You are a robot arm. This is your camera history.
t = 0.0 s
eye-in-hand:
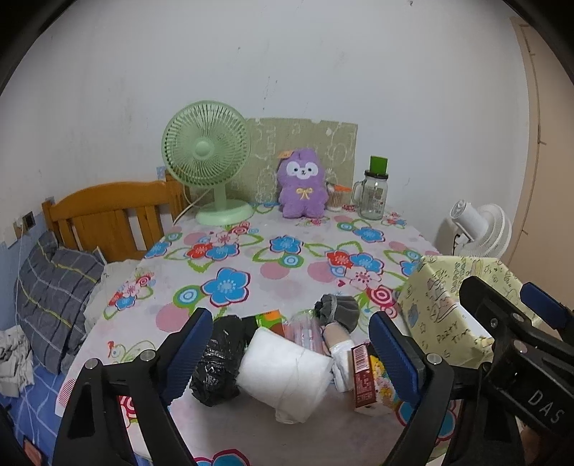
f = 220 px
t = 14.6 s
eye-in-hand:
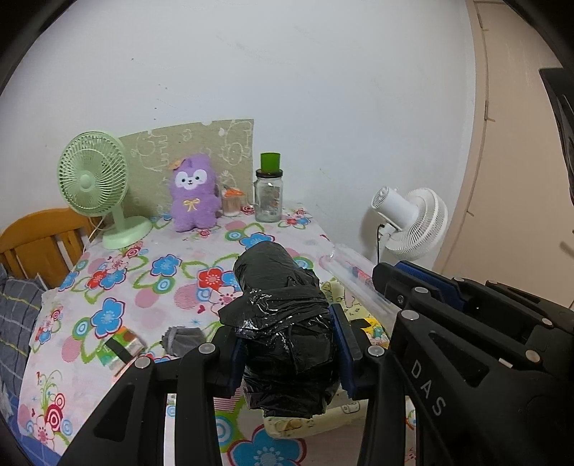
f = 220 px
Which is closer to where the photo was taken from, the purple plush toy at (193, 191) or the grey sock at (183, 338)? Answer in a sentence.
That would be the grey sock.
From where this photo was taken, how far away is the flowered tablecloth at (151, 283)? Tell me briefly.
37.3 cm, roughly.
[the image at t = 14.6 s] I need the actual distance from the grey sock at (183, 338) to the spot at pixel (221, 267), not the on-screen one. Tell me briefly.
Roughly 19.7 cm in a straight line.
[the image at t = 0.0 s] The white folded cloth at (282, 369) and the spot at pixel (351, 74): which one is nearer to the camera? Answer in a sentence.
The white folded cloth at (282, 369) is nearer the lens.
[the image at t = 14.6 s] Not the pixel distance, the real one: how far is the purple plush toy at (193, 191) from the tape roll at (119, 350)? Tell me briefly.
42.5 cm
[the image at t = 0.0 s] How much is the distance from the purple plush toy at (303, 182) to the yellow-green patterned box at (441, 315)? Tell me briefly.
Estimated: 48.4 cm.
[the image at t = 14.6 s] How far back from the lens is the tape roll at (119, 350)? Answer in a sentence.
I'd estimate 21.2 cm.
